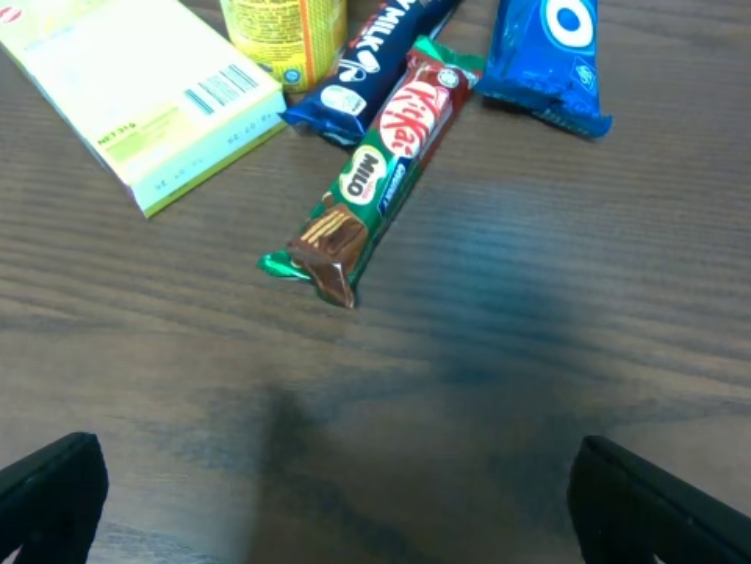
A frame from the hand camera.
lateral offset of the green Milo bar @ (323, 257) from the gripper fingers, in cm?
0.3 centimetres left.
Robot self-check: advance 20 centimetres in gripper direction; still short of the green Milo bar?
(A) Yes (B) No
(B) No
